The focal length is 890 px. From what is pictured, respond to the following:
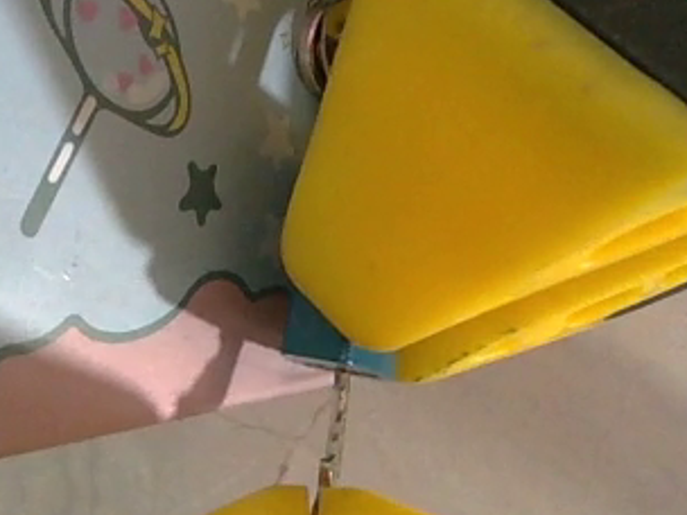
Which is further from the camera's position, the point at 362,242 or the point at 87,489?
the point at 87,489

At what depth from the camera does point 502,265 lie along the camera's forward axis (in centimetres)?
7.5

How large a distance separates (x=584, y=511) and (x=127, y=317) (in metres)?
0.221

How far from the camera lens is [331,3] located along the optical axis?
0.100 meters

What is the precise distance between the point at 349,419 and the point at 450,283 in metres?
0.178

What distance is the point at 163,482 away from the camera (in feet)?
0.690

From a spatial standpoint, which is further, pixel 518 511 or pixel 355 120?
pixel 518 511

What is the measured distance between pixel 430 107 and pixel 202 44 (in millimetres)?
25

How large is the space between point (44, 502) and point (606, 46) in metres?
0.167

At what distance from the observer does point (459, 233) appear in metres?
0.076

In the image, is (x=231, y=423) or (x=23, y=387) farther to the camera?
(x=231, y=423)

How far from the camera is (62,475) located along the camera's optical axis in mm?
199

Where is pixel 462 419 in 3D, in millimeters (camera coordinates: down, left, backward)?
(48, -35, -272)

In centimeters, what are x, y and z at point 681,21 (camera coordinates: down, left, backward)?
(-1.8, -2.5, -6.5)

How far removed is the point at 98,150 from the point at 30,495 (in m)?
0.139

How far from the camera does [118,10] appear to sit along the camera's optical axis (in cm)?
7.6

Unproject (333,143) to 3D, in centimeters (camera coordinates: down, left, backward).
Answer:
(-1.0, 0.1, -7.9)

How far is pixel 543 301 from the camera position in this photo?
0.088m

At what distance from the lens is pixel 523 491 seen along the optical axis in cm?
26.5

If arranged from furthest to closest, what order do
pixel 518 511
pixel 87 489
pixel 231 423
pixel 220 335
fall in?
pixel 518 511
pixel 231 423
pixel 87 489
pixel 220 335

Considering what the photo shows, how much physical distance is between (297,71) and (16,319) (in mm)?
42

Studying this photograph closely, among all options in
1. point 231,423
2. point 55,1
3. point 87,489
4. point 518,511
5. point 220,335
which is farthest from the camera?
point 518,511

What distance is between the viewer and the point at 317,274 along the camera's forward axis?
0.278 feet
